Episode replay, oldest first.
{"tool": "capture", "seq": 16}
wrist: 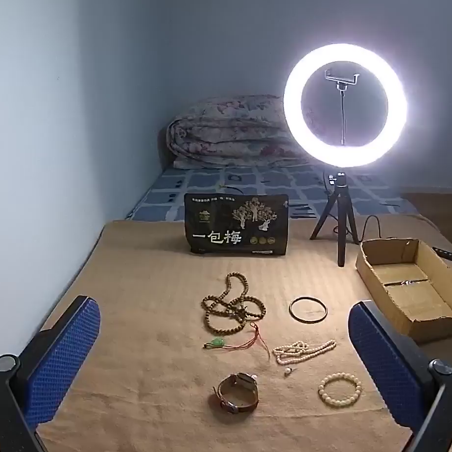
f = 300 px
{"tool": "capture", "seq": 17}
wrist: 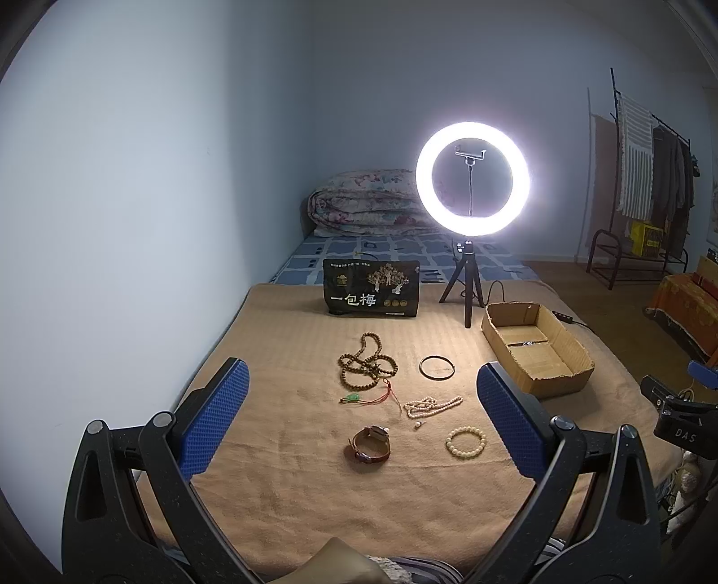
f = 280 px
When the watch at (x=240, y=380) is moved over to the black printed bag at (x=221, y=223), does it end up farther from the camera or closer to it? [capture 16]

farther

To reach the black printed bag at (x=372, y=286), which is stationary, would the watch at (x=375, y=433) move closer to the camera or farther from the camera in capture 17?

farther

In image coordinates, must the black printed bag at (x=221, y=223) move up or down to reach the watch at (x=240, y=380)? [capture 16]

down

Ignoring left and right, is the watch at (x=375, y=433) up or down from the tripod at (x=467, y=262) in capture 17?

down

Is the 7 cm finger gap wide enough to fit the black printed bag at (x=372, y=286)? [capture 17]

No.

